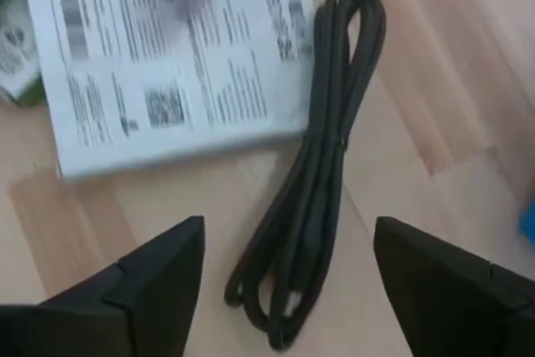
* **vertical error from the gripper axis to the white printed card at pixel (174, 64), wrist view:** 4.1 centimeters up.
* **lateral gap from the gripper to the white printed card at pixel (174, 64):** 4.2 centimeters left.
* **axial distance tip to the white printed card at pixel (174, 64):** 5.4 centimeters.
